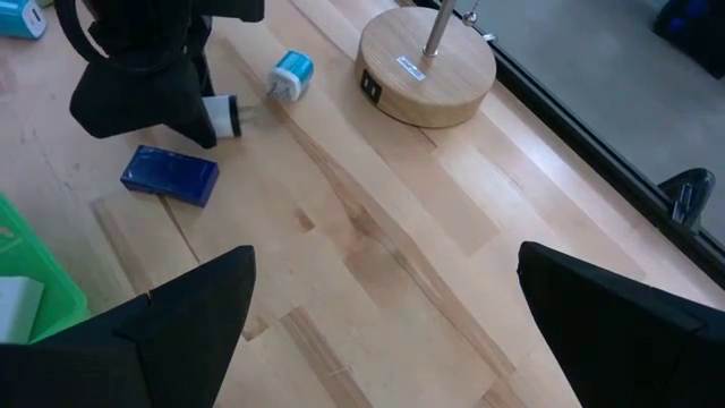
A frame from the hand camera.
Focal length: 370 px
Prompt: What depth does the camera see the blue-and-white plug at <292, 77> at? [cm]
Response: 32.7 cm

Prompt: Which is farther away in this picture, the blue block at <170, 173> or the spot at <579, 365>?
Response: the blue block at <170, 173>

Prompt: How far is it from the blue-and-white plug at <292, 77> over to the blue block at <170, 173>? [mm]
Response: 131 mm

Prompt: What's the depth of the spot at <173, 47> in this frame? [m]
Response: 0.216 m

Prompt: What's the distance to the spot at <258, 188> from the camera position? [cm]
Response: 30.4 cm

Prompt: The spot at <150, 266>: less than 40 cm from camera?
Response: yes

